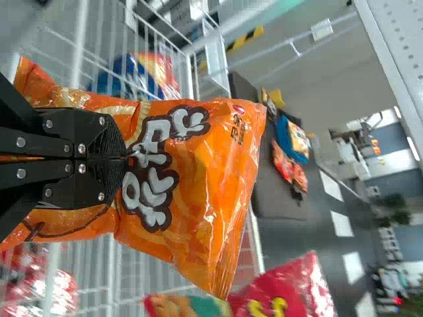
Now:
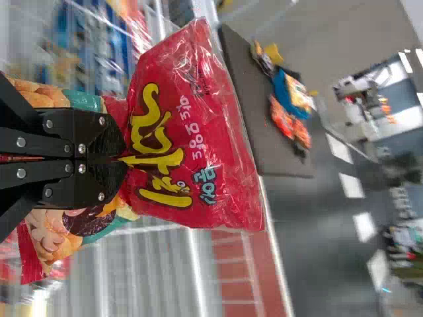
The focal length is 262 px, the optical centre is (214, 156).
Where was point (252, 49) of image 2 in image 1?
[259, 96]
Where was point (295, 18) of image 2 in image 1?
[299, 69]
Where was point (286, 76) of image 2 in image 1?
[288, 122]
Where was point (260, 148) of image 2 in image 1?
[261, 193]
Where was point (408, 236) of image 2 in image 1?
[395, 279]
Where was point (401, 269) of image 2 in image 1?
[388, 315]
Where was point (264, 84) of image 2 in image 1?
[267, 129]
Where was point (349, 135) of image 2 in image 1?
[341, 173]
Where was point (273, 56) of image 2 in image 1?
[276, 100]
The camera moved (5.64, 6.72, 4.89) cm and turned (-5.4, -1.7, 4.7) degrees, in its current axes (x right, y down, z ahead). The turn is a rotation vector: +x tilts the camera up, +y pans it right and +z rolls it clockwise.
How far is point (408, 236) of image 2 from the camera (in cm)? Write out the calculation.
Match in image 1: (395, 279)
Lens distortion: small
Without the rotation = (395, 279) rotated by (5.4, 1.7, -4.7) degrees = (408, 237)
Parallax in y = 237 − 236 = 1 px, too small to triangulate
Depth ≈ 629.2 cm
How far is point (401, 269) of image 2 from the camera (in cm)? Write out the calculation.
Match in image 1: (388, 315)
Lens distortion: small
Without the rotation = (388, 315) rotated by (5.4, 1.7, -4.7) degrees = (402, 271)
Parallax in y = 271 − 269 = 2 px, too small to triangulate
Depth ≈ 614.3 cm
